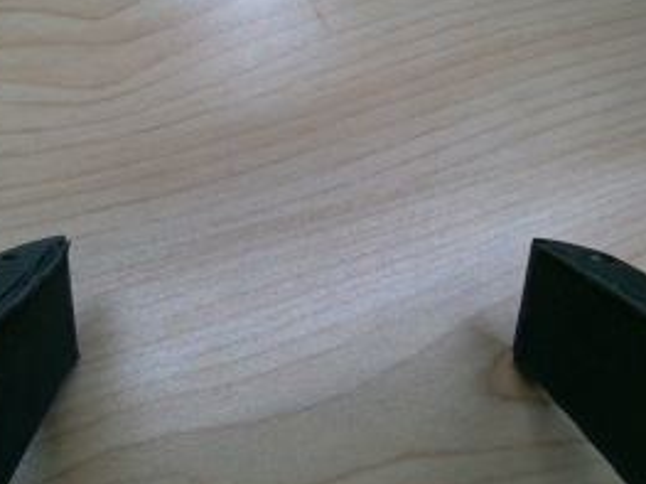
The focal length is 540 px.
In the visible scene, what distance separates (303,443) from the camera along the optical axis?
0.094 meters

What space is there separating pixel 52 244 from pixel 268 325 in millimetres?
43

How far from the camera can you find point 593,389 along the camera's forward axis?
80 millimetres

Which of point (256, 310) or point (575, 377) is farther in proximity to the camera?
point (256, 310)

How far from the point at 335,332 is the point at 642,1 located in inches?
5.17

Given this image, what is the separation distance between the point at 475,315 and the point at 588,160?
5.0cm

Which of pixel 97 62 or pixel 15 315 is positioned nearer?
pixel 15 315

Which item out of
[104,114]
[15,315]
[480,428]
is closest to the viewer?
[15,315]

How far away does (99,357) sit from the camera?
9.5cm

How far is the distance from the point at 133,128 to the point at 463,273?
79mm

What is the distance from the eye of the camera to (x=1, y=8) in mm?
132

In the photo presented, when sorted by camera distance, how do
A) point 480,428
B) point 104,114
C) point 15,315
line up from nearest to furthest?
1. point 15,315
2. point 480,428
3. point 104,114

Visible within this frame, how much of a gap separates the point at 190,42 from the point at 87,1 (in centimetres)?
3.3

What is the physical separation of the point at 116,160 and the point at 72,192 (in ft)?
0.040

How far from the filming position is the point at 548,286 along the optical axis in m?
0.087

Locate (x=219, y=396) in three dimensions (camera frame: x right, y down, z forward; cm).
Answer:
(-1.9, 2.8, 9.5)

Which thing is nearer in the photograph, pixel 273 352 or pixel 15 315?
pixel 15 315

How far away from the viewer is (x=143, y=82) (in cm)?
12.6

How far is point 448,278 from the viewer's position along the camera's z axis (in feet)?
0.368

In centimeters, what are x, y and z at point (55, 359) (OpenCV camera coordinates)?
(-4.1, 1.8, 7.6)

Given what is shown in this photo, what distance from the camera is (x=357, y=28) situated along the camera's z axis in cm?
14.2

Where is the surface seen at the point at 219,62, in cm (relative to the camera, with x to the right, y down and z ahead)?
(-2.6, -4.5, 13.2)

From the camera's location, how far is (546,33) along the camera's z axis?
0.149m
